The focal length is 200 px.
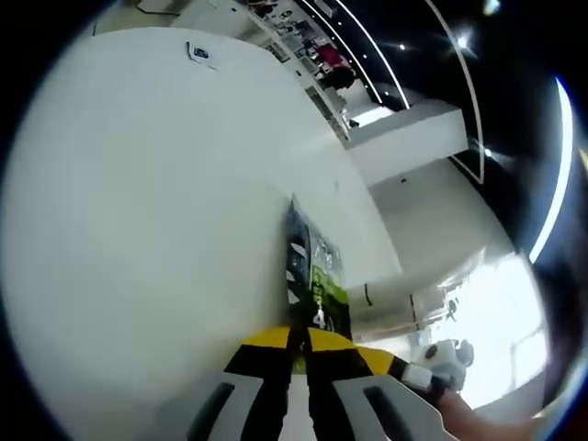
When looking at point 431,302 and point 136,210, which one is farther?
point 431,302

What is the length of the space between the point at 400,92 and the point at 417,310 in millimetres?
5146

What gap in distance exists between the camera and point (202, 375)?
0.07 m

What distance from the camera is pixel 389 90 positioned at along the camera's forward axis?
12.246 ft

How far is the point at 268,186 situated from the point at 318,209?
0.333ft

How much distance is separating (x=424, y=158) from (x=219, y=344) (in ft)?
9.82

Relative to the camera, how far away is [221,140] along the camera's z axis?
138 millimetres

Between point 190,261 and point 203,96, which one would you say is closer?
point 190,261

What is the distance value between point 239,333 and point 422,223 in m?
2.99

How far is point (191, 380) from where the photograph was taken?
62 millimetres

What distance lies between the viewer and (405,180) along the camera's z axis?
9.892 feet

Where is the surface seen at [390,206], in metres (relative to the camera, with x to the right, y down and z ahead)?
(1.466, -0.555, 2.945)

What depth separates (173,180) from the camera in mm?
91

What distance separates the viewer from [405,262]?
7.710 feet

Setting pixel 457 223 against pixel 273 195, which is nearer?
pixel 273 195

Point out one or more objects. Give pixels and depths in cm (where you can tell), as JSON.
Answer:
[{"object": "white tabletop", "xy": [156, 230], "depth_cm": 7.6}, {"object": "flat printed packet", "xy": [314, 270], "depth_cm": 18.0}, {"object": "small dark-printed card", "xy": [198, 52]}]

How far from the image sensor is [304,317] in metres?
0.14

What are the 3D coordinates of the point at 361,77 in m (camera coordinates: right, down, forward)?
(1.795, -4.841, 4.067)
